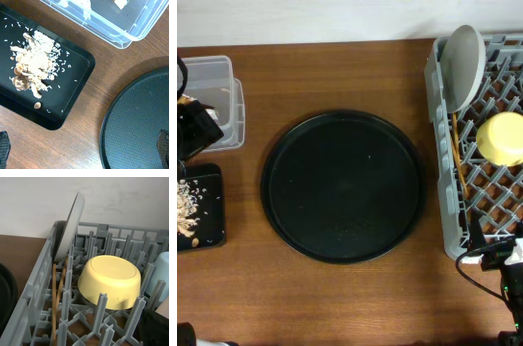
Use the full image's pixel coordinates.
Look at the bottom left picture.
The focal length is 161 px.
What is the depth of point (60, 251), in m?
0.361
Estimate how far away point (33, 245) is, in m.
0.578
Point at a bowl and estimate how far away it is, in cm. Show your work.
Location: (111, 279)
Edge pixels: (82, 271), (139, 292)
Size in pixels = sqrt((139 - 82)^2 + (292 - 271)^2) = 61 px
Real size ≈ 10.3 cm
Distance from the camera = focal length * real size / size in pixels = 161 * 10.3 / 61 = 27.2 cm
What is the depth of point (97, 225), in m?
0.510
